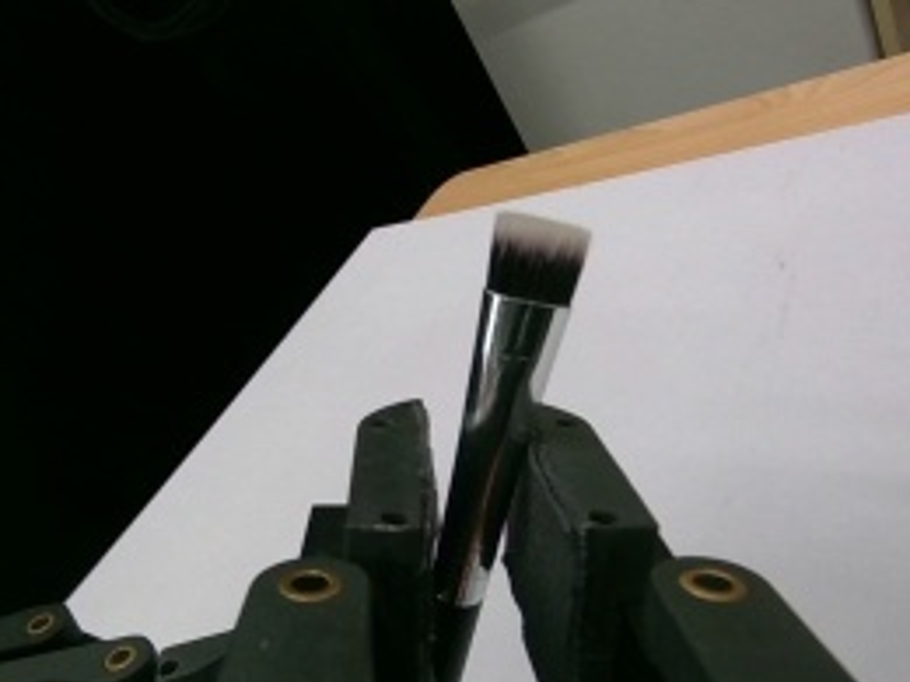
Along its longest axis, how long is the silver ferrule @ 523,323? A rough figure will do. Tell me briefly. The estimate for the length of the silver ferrule @ 523,323 is 38 mm.
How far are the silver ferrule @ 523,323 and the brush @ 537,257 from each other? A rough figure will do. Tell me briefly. The estimated distance from the brush @ 537,257 to the silver ferrule @ 523,323 is 8 mm.
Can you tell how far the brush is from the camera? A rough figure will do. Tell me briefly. The estimated depth of the brush from the camera is 81 mm.
